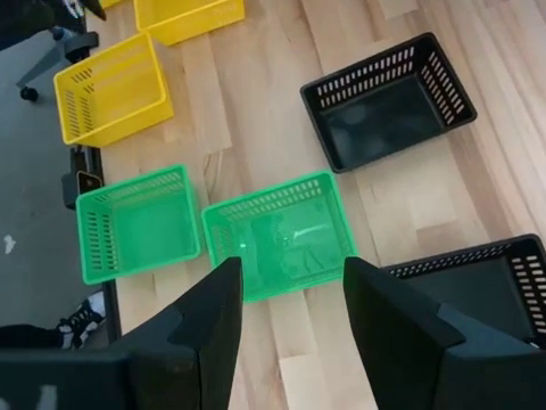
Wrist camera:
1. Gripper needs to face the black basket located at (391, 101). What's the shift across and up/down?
Move the gripper 14.6 cm to the right and 1.9 cm up.
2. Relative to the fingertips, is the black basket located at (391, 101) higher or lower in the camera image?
In the camera image, the black basket located at (391, 101) appears higher than the fingertips.
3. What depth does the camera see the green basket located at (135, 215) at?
Its depth is about 49.4 cm.
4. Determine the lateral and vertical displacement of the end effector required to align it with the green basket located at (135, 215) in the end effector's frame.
The sideways and vertical offset from the gripper's axis to the green basket located at (135, 215) is 18.1 cm to the left and 12.8 cm down.
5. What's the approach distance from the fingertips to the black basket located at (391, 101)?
The black basket located at (391, 101) is 36.7 cm ahead.
